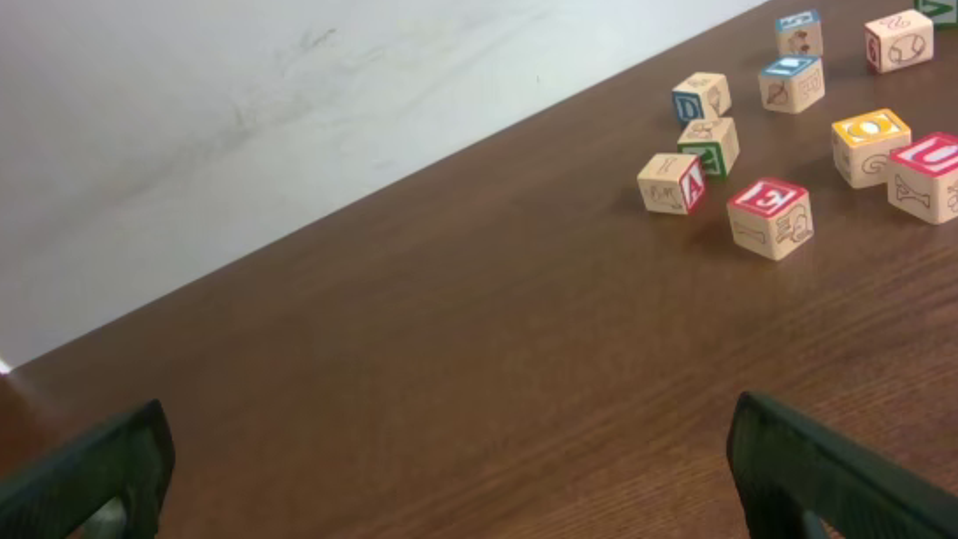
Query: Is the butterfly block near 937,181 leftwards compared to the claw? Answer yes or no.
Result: no
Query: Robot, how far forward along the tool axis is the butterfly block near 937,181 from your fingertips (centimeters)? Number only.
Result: 18.8
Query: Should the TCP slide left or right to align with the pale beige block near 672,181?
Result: right
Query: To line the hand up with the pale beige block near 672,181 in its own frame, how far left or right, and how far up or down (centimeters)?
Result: right 14.2; down 6.6
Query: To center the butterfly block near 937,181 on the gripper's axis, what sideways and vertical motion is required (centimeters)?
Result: right 23.8; down 3.1
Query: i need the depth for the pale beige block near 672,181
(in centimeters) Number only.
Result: 37.1
